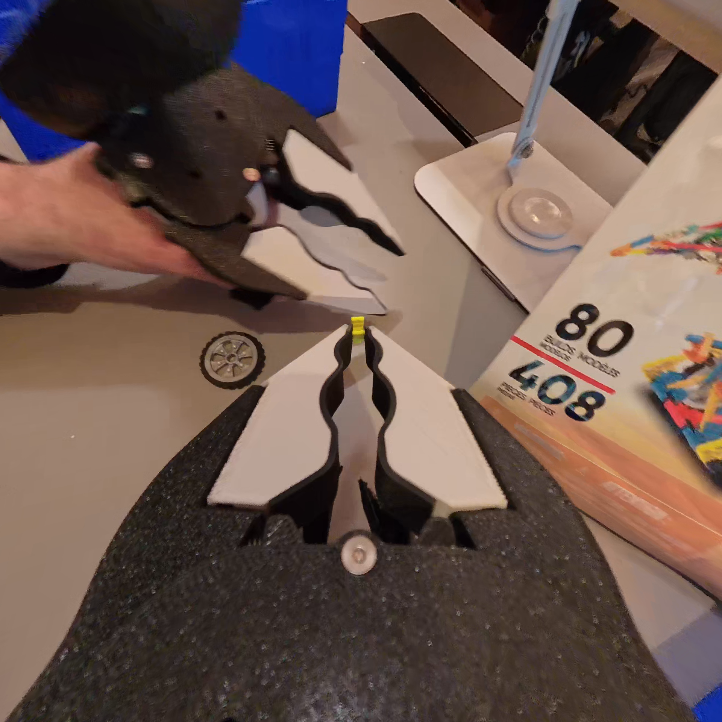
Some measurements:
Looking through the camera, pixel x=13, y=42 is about 8 cm away.
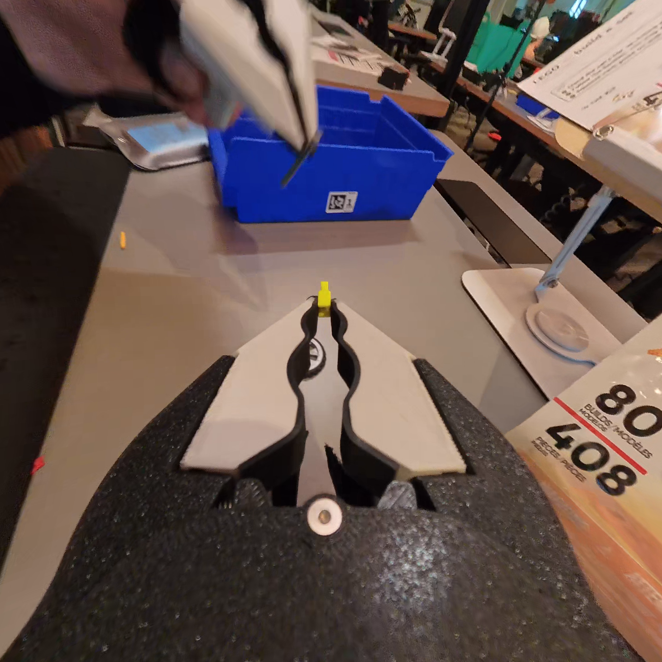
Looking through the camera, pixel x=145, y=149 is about 40 cm away.
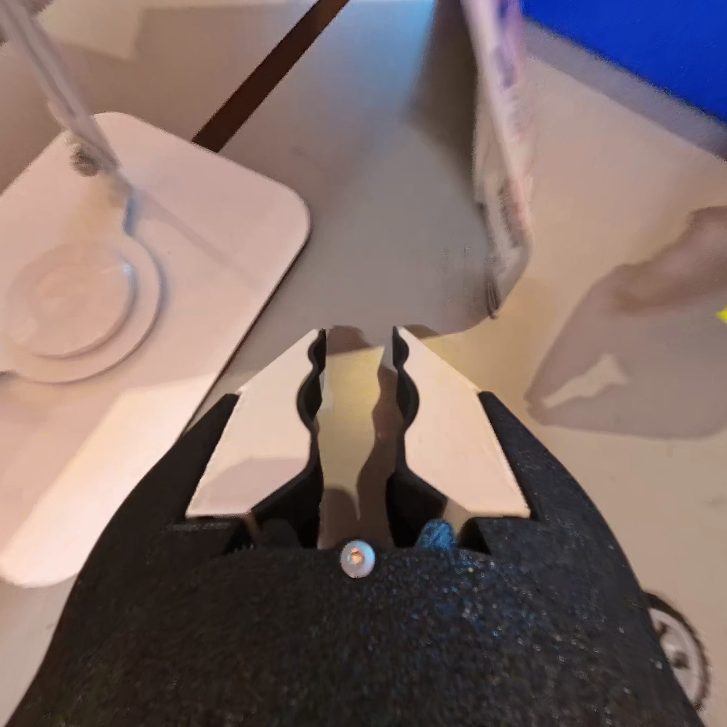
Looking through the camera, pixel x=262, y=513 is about 6 cm away.
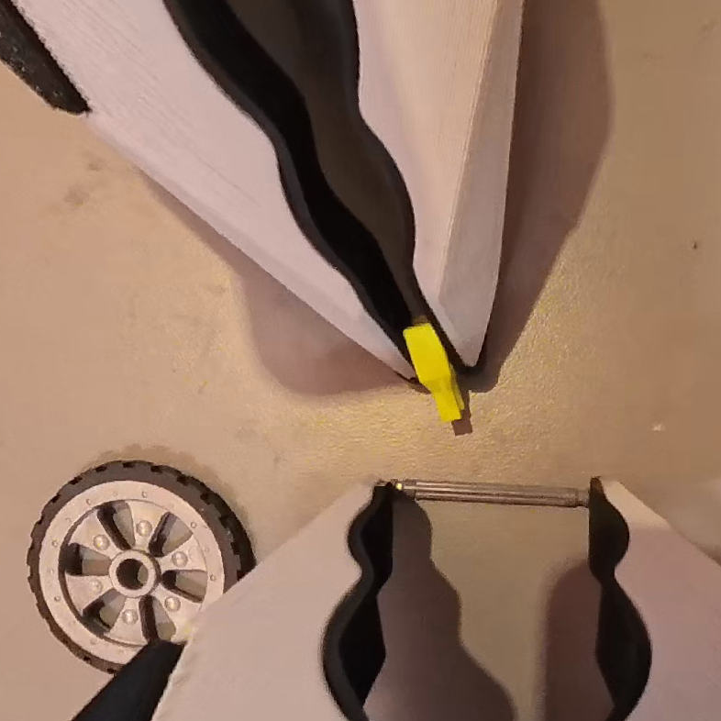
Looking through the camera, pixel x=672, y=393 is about 15 cm away.
